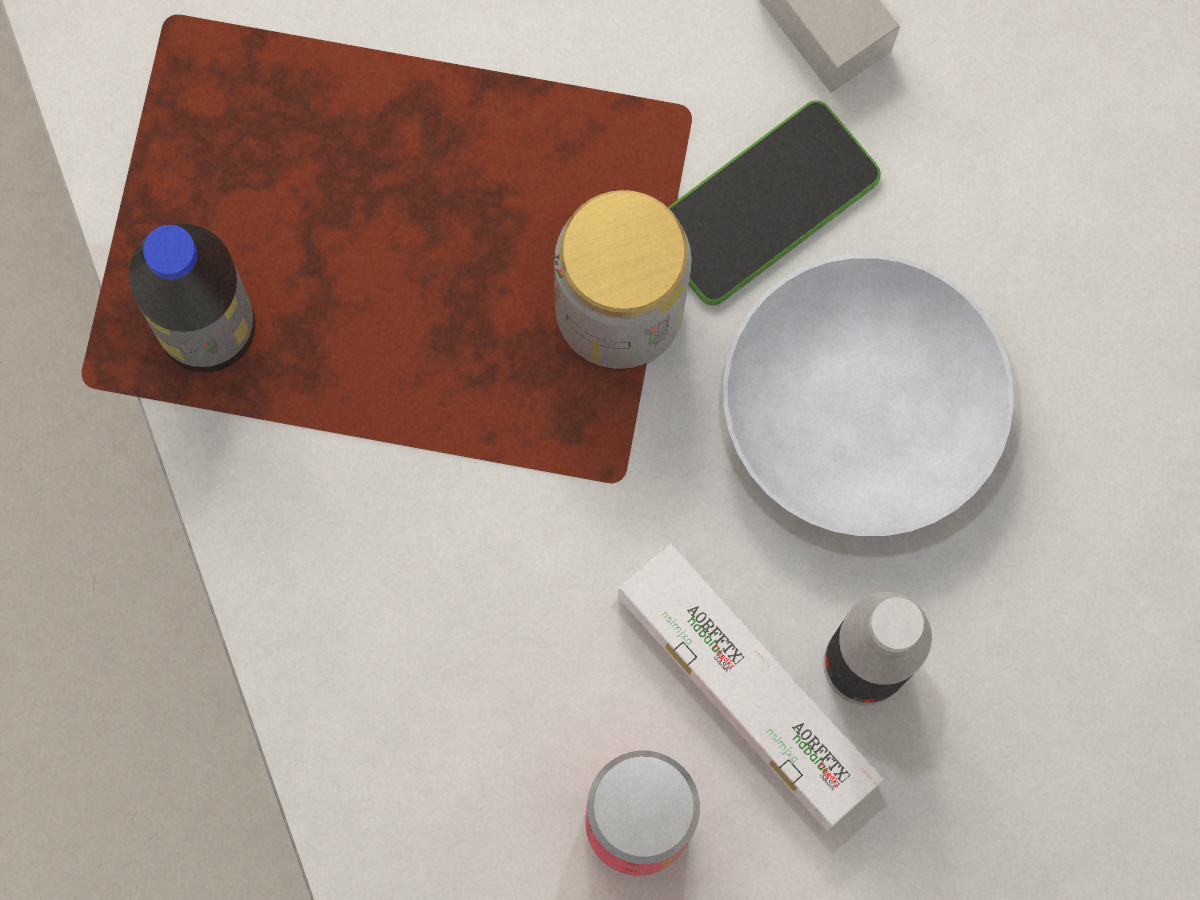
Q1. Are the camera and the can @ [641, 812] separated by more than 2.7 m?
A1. No

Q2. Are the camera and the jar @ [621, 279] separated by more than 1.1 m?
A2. Yes

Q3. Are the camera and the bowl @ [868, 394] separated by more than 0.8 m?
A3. Yes

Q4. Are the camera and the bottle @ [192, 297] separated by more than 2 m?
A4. No

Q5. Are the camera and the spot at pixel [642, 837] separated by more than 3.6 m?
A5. No

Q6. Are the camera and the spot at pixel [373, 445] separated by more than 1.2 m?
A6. Yes

